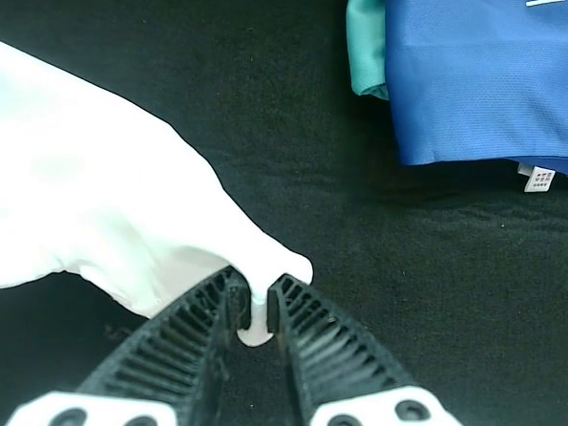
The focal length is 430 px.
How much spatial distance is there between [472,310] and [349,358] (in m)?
0.189

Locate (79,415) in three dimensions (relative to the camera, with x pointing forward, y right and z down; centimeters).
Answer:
(7.4, -3.5, 3.5)

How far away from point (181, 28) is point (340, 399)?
23.3cm

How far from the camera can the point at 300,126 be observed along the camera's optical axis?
0.255m

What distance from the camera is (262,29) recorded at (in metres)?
0.260

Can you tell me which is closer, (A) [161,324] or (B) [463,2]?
(A) [161,324]

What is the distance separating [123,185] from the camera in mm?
154

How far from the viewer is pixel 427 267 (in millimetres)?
254

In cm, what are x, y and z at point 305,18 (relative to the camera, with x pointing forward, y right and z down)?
(26.5, 1.3, -11.9)

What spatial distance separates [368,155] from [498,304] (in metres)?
0.115

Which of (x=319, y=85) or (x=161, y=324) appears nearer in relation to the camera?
(x=161, y=324)

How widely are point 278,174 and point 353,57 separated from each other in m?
0.078

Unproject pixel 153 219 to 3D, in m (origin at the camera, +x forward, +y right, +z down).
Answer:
(0.148, -0.045, 0.002)

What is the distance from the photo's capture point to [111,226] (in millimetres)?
159

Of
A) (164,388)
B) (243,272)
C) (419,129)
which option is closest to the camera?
(164,388)

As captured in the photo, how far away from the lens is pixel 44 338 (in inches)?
8.54

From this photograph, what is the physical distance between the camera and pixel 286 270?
0.438ft

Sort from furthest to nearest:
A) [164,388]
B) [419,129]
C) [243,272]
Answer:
[419,129] > [243,272] > [164,388]

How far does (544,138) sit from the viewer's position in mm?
226

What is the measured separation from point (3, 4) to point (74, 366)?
0.202 metres

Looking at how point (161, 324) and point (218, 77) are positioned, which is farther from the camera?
point (218, 77)

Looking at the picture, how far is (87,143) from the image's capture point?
15.8 centimetres

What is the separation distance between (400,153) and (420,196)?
4.4 cm
